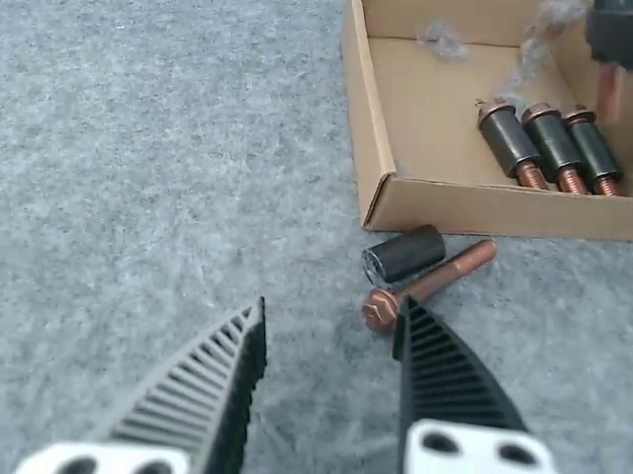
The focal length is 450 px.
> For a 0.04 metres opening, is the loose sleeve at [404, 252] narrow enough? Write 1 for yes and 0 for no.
1
